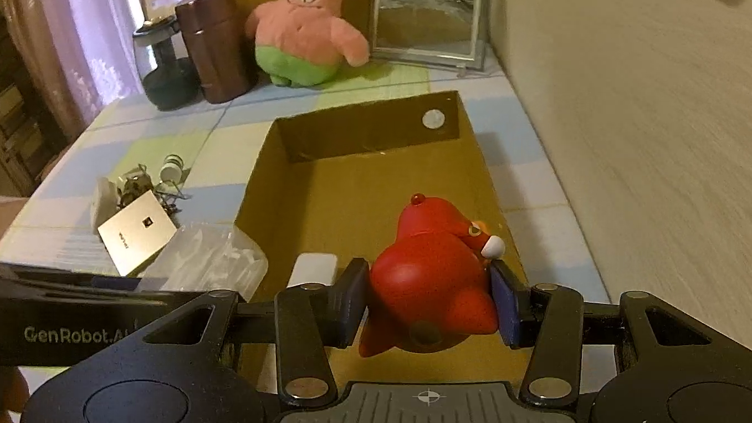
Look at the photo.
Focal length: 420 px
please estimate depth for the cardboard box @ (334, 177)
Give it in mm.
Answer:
455
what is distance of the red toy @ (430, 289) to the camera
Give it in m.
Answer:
0.116
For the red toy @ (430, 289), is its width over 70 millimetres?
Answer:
No.
